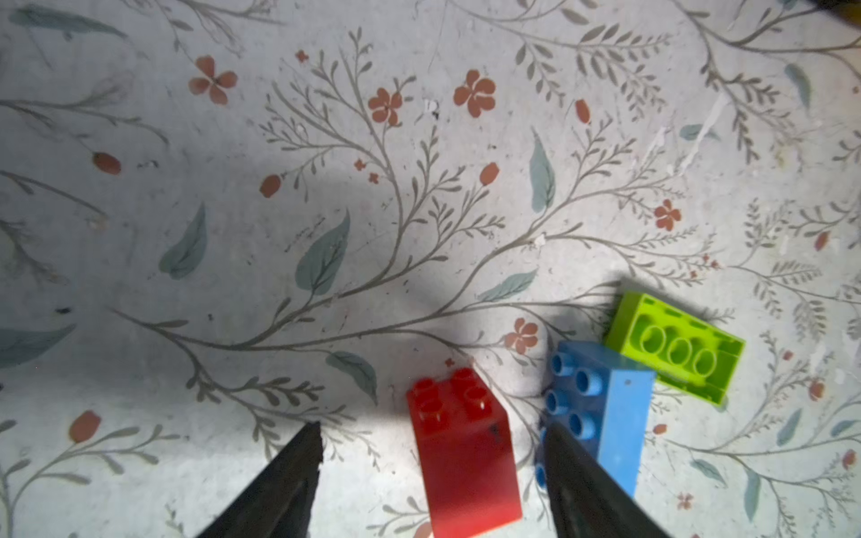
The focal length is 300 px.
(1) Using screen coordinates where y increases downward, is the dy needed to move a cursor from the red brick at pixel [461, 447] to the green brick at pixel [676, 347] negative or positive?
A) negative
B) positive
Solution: A
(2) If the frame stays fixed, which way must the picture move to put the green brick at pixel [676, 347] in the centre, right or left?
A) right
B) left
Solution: B
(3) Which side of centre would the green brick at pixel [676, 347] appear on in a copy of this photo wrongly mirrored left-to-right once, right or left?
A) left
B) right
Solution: A
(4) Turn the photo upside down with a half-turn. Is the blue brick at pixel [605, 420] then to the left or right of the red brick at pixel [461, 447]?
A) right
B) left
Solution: B
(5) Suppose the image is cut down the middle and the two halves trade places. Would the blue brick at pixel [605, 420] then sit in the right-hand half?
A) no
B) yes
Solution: A
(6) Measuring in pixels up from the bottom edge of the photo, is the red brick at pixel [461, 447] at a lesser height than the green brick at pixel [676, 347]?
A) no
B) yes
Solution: B
